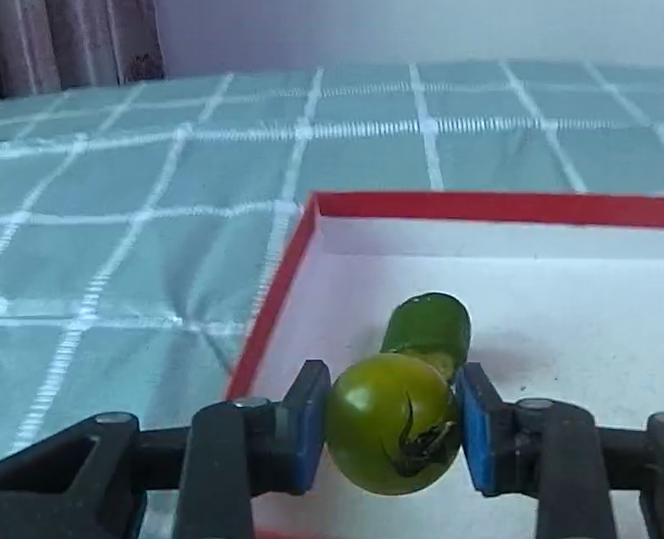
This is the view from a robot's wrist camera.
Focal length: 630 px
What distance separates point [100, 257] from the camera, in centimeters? 33 cm.
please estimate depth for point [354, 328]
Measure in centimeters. 27 cm.
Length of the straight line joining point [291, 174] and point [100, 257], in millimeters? 134 mm.
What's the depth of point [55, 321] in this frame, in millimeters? 287 mm.
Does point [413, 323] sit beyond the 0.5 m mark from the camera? No.
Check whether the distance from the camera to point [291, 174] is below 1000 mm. Yes.
